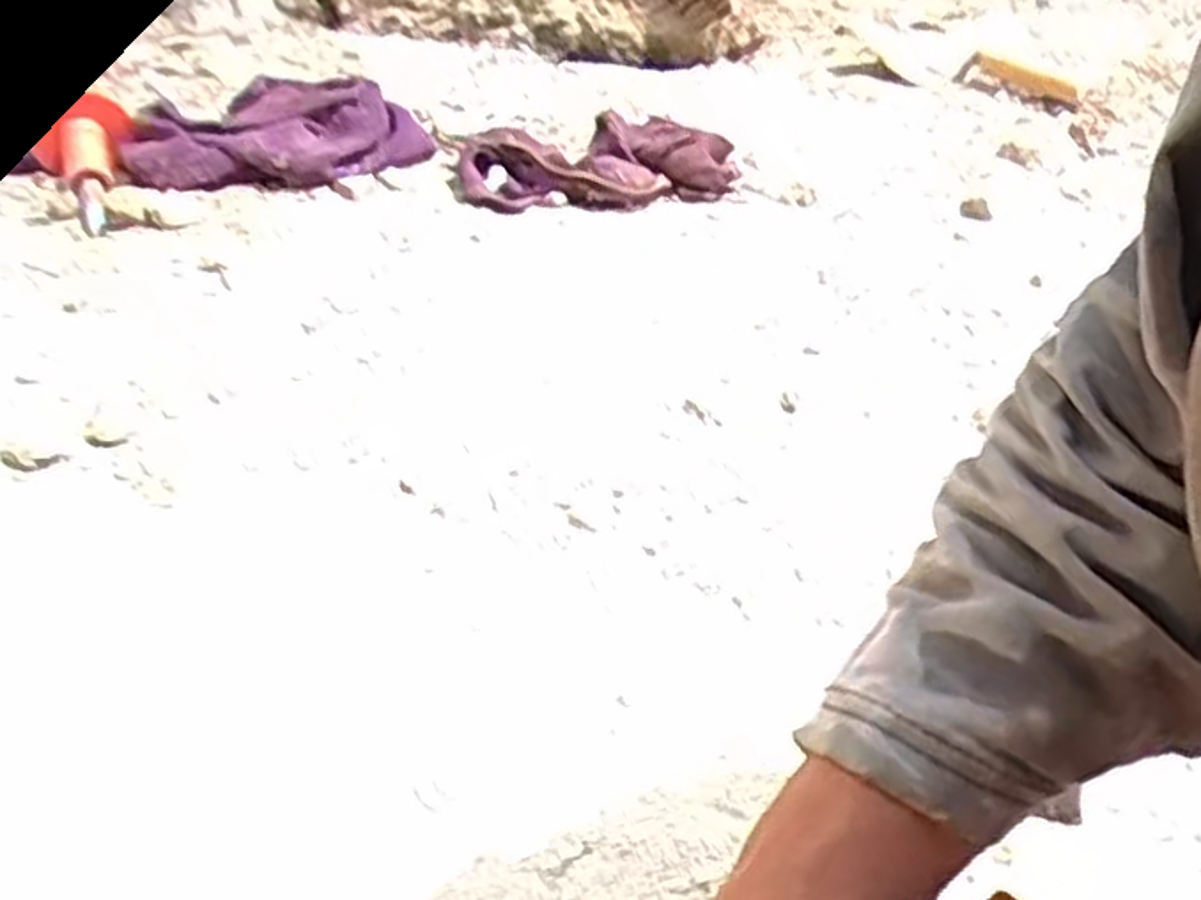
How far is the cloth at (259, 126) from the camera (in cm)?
88.1
